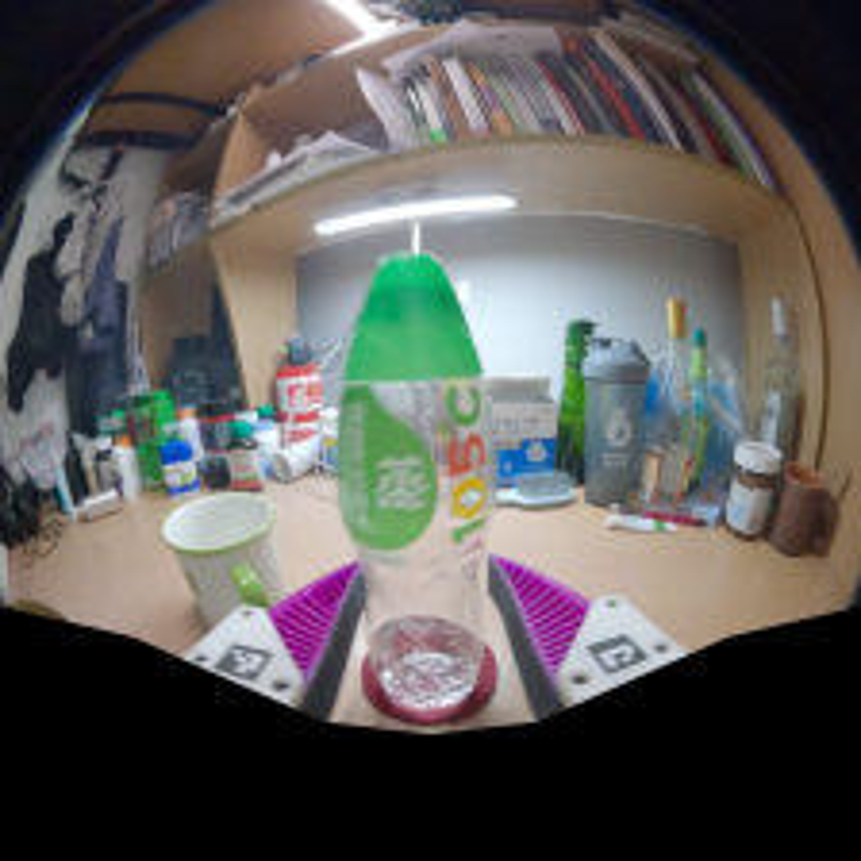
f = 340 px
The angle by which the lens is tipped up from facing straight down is 77 degrees.
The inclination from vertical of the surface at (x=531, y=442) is 1 degree.
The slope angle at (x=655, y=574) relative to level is 0 degrees.
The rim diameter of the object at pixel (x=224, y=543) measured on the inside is 9.5 centimetres.
